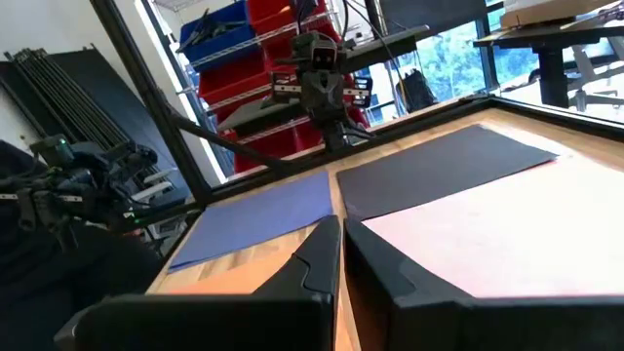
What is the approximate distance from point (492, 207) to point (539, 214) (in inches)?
1.98

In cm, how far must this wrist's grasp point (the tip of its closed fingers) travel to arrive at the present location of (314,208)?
44.7

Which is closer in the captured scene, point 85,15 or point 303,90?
point 303,90

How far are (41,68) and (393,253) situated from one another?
9.408 ft

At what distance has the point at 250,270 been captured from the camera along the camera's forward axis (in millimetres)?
438

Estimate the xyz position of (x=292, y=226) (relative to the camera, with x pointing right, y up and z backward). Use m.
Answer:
(-0.035, -0.083, -0.522)

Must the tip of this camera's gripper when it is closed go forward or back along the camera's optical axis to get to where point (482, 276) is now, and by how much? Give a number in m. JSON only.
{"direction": "forward", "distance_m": 0.190}

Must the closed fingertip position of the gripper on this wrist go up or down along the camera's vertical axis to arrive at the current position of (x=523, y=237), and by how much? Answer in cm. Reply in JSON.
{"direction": "down", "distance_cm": 4.5}

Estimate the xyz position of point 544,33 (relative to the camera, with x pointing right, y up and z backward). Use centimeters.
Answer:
(78.3, 48.4, -105.5)

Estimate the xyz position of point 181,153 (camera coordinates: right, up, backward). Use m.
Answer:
(-0.306, 0.054, -0.732)

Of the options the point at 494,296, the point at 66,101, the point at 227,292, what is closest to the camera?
the point at 494,296

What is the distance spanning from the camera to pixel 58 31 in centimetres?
222.6

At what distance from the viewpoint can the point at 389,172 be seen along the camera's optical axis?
1.940 ft

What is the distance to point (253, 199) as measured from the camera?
2.284 feet

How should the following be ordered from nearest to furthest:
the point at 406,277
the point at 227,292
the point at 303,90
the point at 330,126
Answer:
the point at 406,277, the point at 227,292, the point at 303,90, the point at 330,126

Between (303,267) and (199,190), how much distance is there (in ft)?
2.472

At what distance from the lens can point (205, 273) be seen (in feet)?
1.558

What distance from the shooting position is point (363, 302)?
77 mm

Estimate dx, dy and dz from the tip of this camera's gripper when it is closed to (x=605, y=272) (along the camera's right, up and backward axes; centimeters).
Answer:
(23.3, -6.1, -15.1)

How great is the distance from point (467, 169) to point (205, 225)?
0.510 m

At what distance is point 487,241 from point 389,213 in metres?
0.144

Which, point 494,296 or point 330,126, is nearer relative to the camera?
point 494,296

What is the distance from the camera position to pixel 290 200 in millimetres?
623

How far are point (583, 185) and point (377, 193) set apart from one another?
0.866ft

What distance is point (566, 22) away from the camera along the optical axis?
109.7 centimetres

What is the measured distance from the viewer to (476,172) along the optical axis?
483mm

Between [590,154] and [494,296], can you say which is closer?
[494,296]
